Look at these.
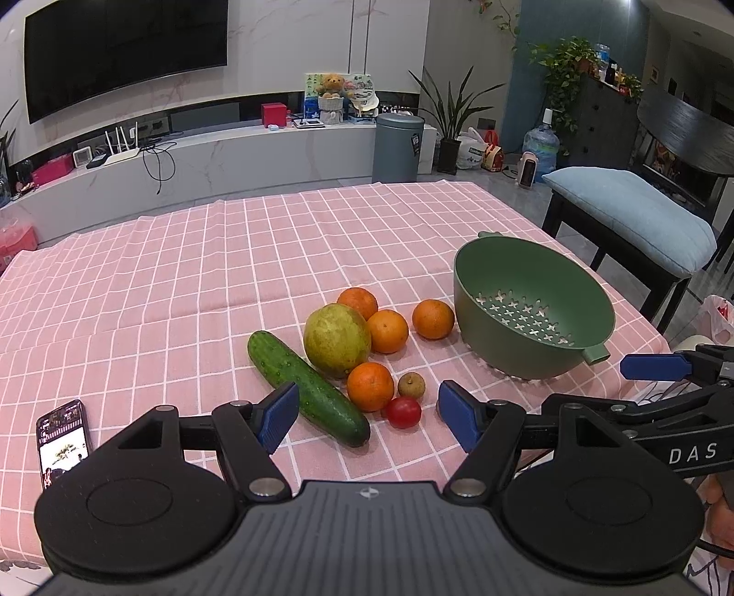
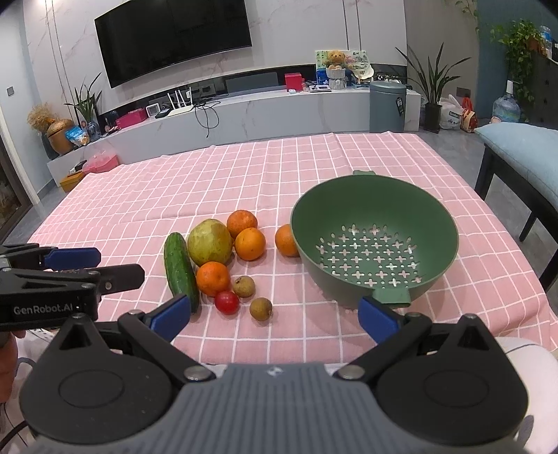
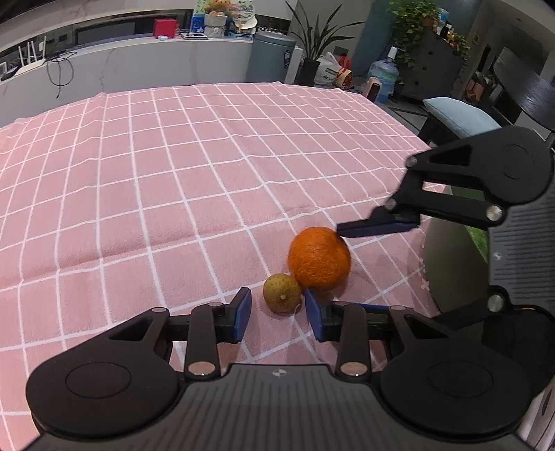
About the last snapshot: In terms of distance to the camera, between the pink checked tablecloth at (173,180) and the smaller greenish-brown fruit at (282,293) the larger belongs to the pink checked tablecloth.
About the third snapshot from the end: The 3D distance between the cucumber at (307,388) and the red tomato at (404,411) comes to 8.3 cm.
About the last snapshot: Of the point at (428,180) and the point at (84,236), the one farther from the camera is the point at (84,236).
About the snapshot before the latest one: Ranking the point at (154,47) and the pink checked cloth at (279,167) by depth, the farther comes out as the point at (154,47).
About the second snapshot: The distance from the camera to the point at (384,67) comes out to 160.6 cm.
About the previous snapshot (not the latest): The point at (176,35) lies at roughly 138.7 cm from the camera.
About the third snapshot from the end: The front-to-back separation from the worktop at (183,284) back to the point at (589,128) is 170.1 cm.
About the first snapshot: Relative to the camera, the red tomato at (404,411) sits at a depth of 27.8 cm.
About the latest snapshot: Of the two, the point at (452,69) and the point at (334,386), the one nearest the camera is the point at (334,386).
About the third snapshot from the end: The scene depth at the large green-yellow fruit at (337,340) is 29.5 cm.
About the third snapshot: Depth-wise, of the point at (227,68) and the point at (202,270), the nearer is the point at (202,270).
